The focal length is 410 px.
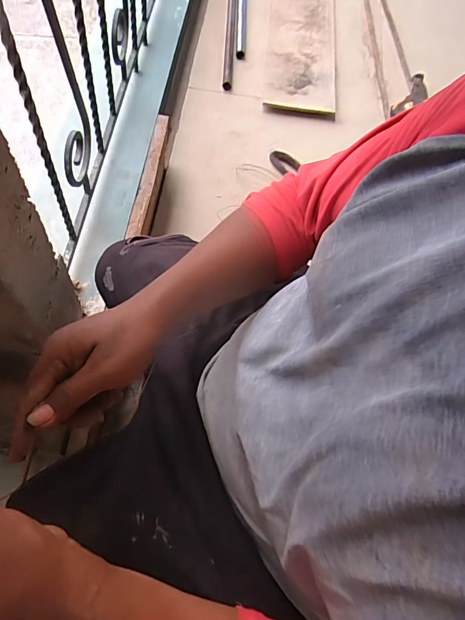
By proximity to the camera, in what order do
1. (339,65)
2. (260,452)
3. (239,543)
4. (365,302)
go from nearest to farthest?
(365,302) < (260,452) < (239,543) < (339,65)

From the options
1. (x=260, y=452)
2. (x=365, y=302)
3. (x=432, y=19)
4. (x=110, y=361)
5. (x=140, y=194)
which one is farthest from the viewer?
(x=432, y=19)

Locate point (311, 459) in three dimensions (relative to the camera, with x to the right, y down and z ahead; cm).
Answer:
(5.0, 10.1, 28.6)

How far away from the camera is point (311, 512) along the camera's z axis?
263 millimetres

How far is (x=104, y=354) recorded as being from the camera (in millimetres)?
304

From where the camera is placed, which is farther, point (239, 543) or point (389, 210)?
point (239, 543)

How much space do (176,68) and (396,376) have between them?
116.8 centimetres

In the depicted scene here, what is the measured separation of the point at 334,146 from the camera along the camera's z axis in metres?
1.153

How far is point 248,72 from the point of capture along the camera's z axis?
119.5cm

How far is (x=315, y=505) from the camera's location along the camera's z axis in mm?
261

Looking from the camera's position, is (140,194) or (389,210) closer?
(389,210)

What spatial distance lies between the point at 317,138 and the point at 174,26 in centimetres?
50.8

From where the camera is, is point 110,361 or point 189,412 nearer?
point 110,361

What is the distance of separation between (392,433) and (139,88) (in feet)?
3.524

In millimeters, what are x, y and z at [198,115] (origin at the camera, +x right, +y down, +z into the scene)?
(-101, -518, 1110)

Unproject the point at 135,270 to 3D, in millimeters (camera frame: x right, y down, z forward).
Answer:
(-145, -56, 584)

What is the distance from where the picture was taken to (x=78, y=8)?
60.2 centimetres

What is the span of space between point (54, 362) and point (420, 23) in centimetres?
177.4

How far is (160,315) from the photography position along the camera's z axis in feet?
1.097

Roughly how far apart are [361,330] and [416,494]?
101 millimetres

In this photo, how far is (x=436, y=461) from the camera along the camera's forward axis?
0.692ft

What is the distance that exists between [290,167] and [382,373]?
36.59 inches

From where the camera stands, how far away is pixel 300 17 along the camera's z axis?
1313mm
